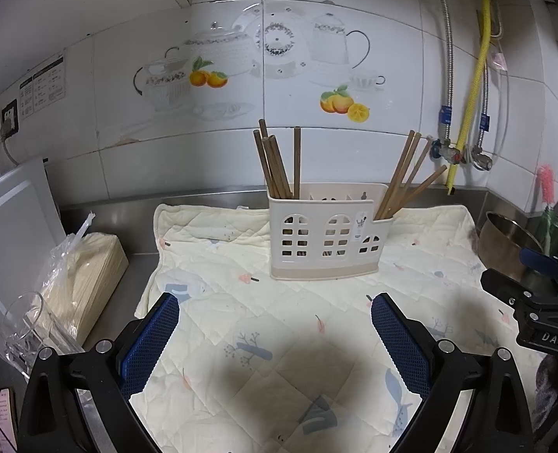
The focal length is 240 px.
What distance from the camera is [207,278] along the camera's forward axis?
0.375 m

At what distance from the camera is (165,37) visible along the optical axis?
282 mm

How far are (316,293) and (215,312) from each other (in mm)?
156

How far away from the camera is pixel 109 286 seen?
336 millimetres

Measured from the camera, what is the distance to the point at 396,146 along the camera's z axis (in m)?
0.438

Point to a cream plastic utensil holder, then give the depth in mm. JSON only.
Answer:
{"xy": [324, 237], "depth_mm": 346}

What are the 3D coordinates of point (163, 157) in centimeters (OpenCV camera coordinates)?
(-21.2, -12.8, 39.3)

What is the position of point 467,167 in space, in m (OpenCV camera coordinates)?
(0.506, -0.158, 0.482)

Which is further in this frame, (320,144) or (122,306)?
(320,144)

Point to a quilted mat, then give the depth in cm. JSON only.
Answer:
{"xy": [292, 338], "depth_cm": 28.7}

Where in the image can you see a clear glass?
(30, 326)

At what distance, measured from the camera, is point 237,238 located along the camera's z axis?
436mm

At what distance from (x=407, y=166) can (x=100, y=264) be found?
0.504 meters

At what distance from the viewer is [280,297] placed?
35.2 centimetres

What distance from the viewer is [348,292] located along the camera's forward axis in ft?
1.177

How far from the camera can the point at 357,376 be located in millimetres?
234

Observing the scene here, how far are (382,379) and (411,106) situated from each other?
0.487 metres

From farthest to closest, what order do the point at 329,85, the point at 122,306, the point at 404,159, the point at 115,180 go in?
1. the point at 115,180
2. the point at 329,85
3. the point at 122,306
4. the point at 404,159

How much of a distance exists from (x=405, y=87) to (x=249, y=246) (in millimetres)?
447

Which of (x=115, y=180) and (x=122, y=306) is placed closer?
(x=122, y=306)
